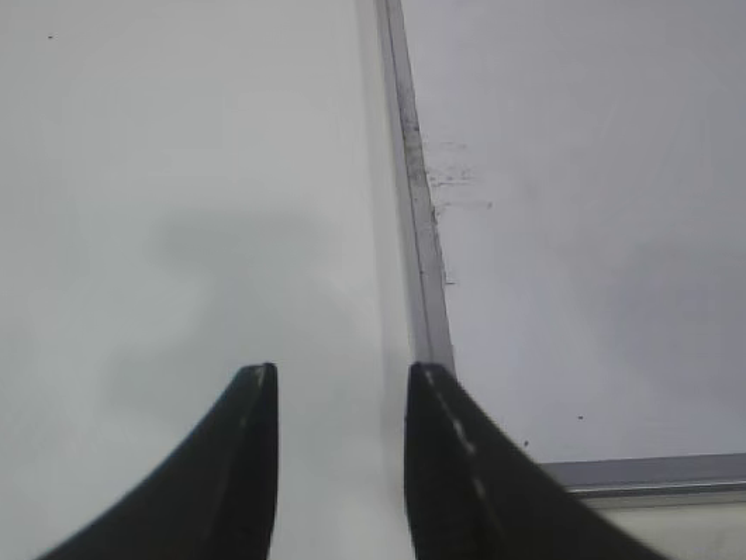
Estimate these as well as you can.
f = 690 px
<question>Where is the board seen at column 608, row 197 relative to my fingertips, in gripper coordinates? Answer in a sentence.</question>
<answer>The fingertips will meet the board seen at column 608, row 197 after a gripper-frame move of 15.4 cm right, 4.7 cm down and 27.5 cm forward.</answer>
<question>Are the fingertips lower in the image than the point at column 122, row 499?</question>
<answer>No.</answer>
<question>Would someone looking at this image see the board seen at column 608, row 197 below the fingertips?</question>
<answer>No.</answer>
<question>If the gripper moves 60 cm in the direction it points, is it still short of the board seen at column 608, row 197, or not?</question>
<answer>No.</answer>
